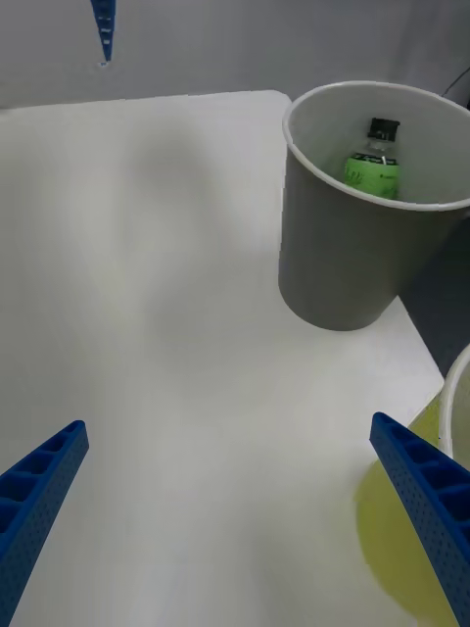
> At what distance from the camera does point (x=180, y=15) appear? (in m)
1.403 m
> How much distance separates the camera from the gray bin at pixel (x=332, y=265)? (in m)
0.403 m
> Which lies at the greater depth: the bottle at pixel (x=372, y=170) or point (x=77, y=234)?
point (x=77, y=234)
